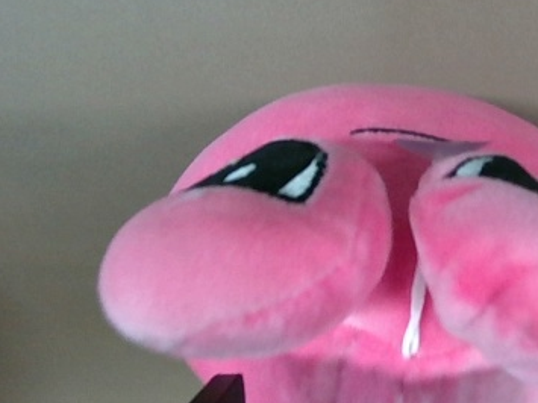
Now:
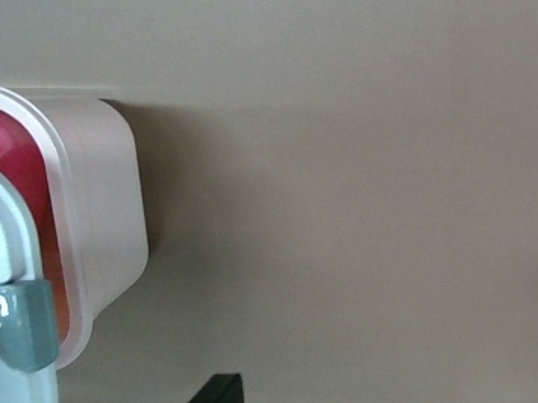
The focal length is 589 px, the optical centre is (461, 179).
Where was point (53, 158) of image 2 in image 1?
out of view
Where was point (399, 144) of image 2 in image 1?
hidden
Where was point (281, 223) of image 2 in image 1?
out of view
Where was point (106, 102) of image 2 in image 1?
out of view
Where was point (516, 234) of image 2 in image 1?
out of view
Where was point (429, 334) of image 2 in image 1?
out of view
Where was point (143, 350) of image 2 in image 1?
out of view
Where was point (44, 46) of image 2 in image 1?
out of view
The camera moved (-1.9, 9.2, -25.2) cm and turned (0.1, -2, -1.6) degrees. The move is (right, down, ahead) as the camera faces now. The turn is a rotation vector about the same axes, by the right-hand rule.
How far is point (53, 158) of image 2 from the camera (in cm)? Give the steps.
Same point in image 1: out of view, so can't triangulate
Depth ~ 42.9 cm
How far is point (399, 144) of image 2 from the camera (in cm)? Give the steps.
Same point in image 1: hidden, so can't triangulate
Depth ~ 56.2 cm
